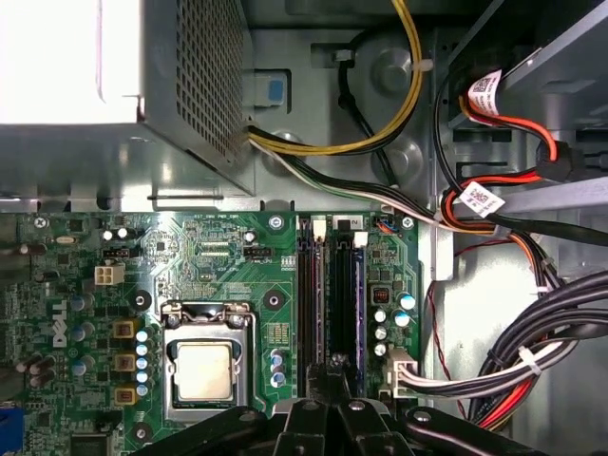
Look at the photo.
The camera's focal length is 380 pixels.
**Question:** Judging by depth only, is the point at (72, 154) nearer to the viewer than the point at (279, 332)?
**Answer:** yes

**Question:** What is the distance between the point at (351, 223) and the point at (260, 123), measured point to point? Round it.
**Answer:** approximately 3in

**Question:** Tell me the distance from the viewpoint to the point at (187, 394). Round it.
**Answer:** approximately 8in

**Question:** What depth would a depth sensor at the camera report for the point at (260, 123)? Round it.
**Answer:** approximately 9in

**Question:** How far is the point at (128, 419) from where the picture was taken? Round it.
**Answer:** approximately 8in

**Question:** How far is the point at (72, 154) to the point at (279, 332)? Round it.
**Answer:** approximately 6in

